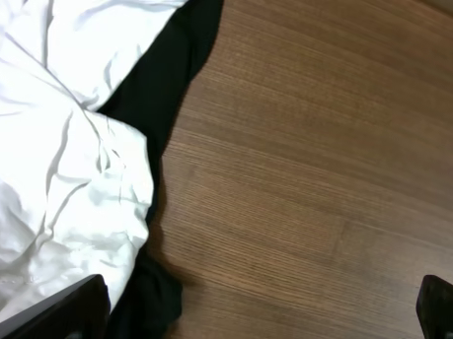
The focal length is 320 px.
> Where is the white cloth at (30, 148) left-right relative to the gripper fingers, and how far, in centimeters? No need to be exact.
left: 19 cm
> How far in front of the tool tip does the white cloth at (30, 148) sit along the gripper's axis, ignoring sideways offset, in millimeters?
169 mm
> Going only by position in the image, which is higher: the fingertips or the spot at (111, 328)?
the fingertips
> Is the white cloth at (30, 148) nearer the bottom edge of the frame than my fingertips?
no
